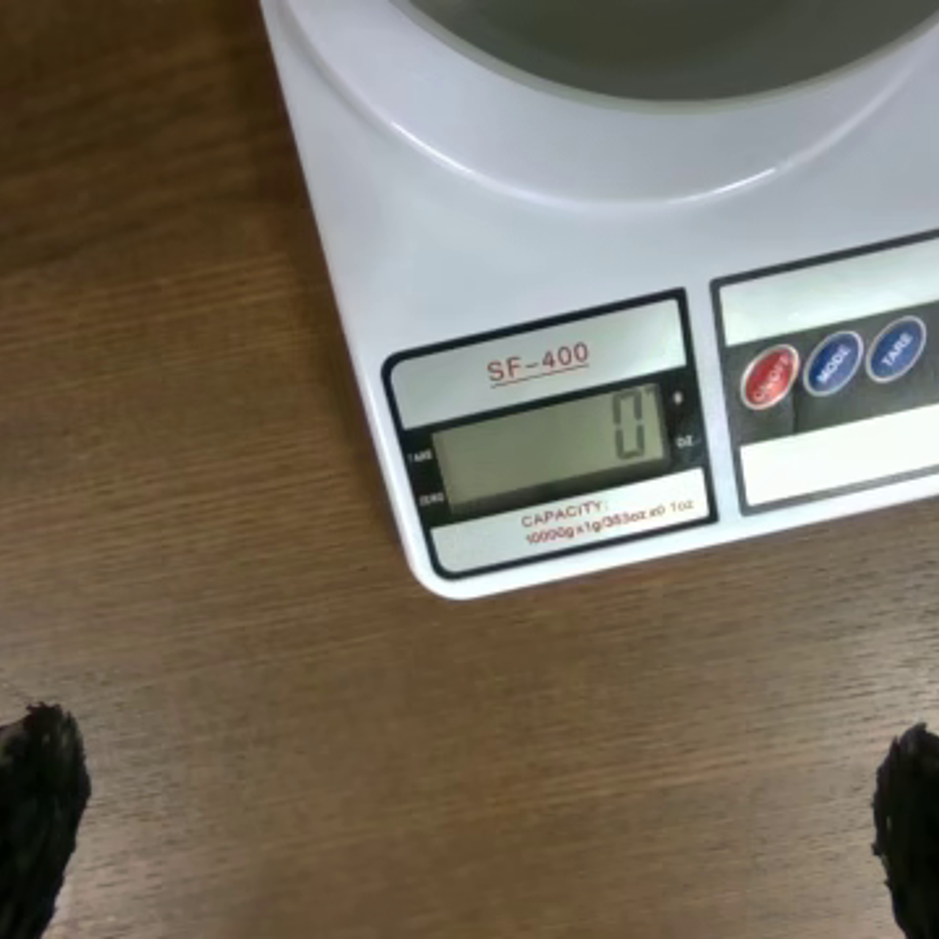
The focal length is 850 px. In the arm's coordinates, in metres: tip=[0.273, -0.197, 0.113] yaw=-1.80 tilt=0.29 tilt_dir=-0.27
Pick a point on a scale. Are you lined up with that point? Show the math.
Scale: pixel (676, 288)
Going straight down, the gripper lands at: (488, 540)
Offset right in the image ≈ 0.040 m
Offset up in the image ≈ 0.058 m
Image right, in the arm's axes = (cos(yaw), sin(yaw)) = (cos(-1.80), sin(-1.80)) = (-0.227, -0.974)
Image up, in the arm's axes = (-sin(yaw), cos(yaw)) = (0.974, -0.227)
Move = offset right × image right + offset up × image up = 0.040 × (-0.227, -0.974) + 0.058 × (0.974, -0.227) = (0.047, -0.052) m
Target = tip + move = (0.273, -0.197) + (0.047, -0.052) = (0.320, -0.249) m
Length of the move = √(0.047² + (-0.052)²) = 0.070 m
Lined up (within 0.02 m)? 0.070 ≥ 0.02, so no
